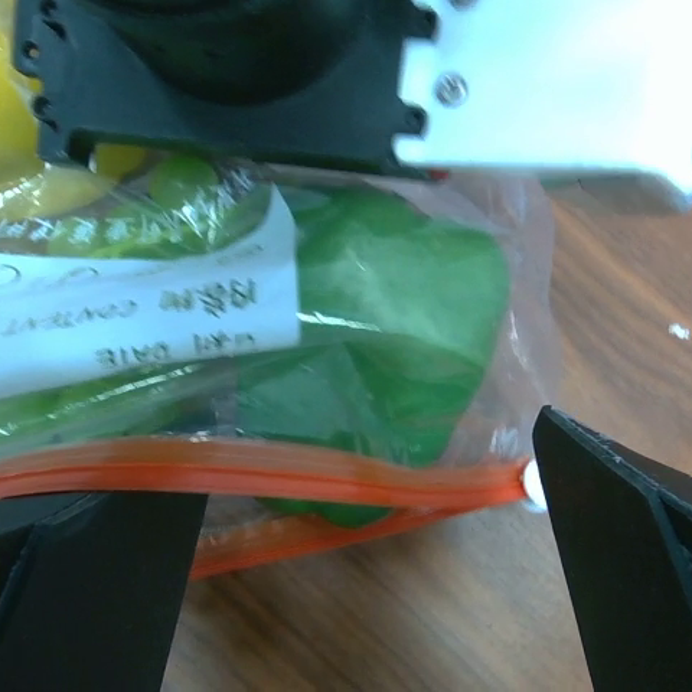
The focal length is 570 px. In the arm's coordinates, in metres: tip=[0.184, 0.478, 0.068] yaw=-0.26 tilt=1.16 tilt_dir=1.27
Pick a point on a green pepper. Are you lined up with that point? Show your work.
Green pepper: pixel (397, 310)
Spot straight below the gripper: (373, 423)
Offset right in the image ~ 0.005 m
Offset up in the image ~ 0.025 m
Image right, in the arm's axes = (cos(yaw), sin(yaw)) = (cos(-0.26), sin(-0.26)) = (0.966, -0.257)
Image up, in the arm's axes = (-sin(yaw), cos(yaw)) = (0.257, 0.966)
Move = offset right * image right + offset up * image up = 0.005 * (0.966, -0.257) + 0.025 * (0.257, 0.966) = (0.011, 0.023) m
Target = tip + move = (0.184, 0.478) + (0.011, 0.023) = (0.195, 0.501) m
Distance to move = sqrt(0.011**2 + 0.023**2) = 0.025 m
Lined up (within 0.02 m)? 0.025 >= 0.02, so no
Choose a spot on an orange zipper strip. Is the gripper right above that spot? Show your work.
Orange zipper strip: pixel (224, 469)
Spot straight below the gripper: (373, 423)
Offset right in the image ~ -0.034 m
Offset up in the image ~ -0.014 m
Image right, in the arm's axes = (cos(yaw), sin(yaw)) = (cos(-0.26), sin(-0.26)) = (0.966, -0.257)
Image up, in the arm's axes = (-sin(yaw), cos(yaw)) = (0.257, 0.966)
Move = offset right * image right + offset up * image up = -0.034 * (0.966, -0.257) + (-0.014) * (0.257, 0.966) = (-0.036, -0.005) m
Target = tip + move = (0.184, 0.478) + (-0.036, -0.005) = (0.148, 0.473) m
Distance to move = sqrt((-0.036)**2 + (-0.005)**2) = 0.036 m
Lined up (within 0.02 m)? 0.036 >= 0.02, so no
